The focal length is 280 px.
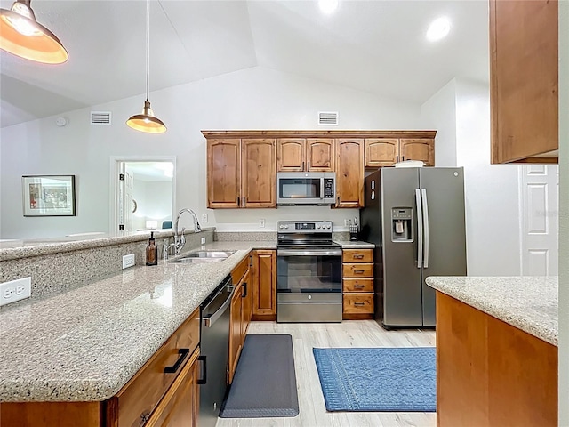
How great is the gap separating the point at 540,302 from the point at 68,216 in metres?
4.99

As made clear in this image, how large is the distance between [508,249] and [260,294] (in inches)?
114

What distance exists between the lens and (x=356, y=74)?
3645mm

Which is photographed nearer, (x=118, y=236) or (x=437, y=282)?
(x=437, y=282)

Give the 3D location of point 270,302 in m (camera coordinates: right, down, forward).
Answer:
(-0.16, 1.03, 3.29)

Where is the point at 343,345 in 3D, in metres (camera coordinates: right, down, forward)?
(0.56, 1.25, 2.68)

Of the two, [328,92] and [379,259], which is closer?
[379,259]

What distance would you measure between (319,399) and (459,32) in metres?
3.36

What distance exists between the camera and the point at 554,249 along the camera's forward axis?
10.6ft

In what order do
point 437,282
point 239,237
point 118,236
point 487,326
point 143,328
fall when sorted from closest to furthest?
point 143,328
point 487,326
point 437,282
point 118,236
point 239,237

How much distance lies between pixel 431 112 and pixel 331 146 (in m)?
1.43

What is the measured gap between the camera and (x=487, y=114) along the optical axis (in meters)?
3.23

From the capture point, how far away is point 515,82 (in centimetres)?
81

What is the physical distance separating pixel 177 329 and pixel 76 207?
4063 mm

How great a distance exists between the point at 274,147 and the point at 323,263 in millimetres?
1587

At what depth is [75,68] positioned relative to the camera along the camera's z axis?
3.20 m

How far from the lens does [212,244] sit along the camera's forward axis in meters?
3.58

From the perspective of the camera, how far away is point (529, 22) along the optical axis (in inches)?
29.8

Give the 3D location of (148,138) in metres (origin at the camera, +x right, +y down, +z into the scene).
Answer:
(-1.90, -1.06, 3.99)

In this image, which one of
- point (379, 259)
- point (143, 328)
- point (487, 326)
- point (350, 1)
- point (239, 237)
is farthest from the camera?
point (239, 237)

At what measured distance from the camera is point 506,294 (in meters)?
1.08

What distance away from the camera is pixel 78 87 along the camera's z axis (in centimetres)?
355
